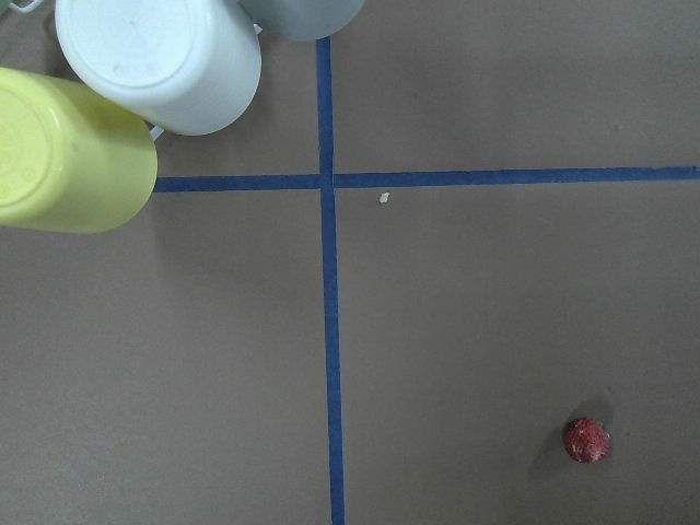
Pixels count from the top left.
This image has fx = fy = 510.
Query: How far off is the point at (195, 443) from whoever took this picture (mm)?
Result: 361 mm from the camera.
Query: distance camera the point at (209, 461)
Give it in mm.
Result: Around 363 mm.
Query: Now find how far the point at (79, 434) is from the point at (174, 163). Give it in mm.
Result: Close to 200 mm.
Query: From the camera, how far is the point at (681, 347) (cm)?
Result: 37.9 cm or so.
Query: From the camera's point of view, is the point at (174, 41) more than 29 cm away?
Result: No
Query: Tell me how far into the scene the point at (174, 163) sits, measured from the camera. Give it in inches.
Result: It's roughly 13.3 in from the lens.
